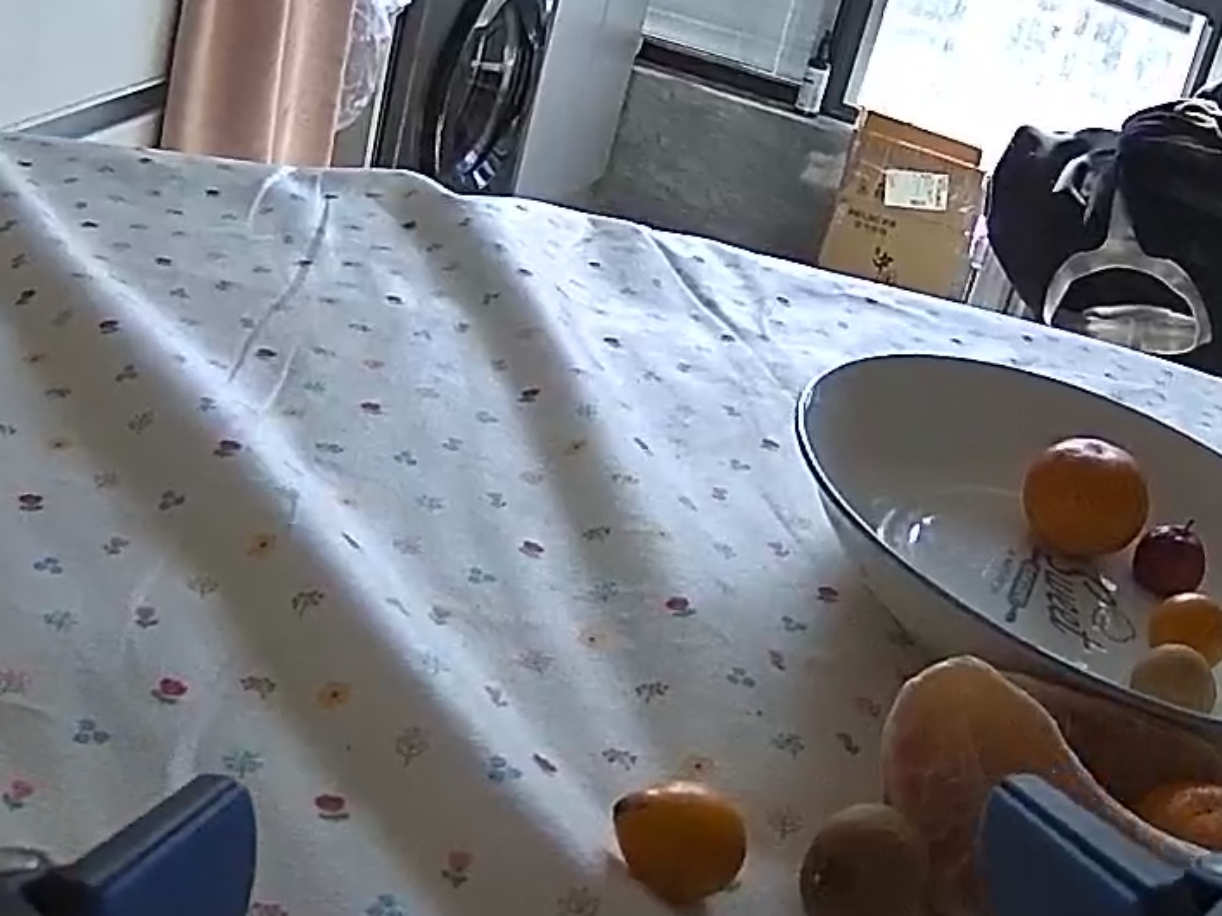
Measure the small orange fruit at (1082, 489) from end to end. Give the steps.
True span ~ 3.9 cm
Endpoints: (1073, 440), (1096, 555)
Span in the image = sqrt((1096 - 1073)**2 + (555 - 440)**2) = 117 px
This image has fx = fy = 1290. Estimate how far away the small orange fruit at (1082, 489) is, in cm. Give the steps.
Depth = focal length * true span / span in the image = 1290 * 3.9 / 117 = 43.0 cm
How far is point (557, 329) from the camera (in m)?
0.466
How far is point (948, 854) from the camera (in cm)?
26.0
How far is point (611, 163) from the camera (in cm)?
298.2
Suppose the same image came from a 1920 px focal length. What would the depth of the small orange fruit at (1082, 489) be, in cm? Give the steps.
Depth = focal length * true span / span in the image = 1920 * 3.9 / 117 = 64.0 cm
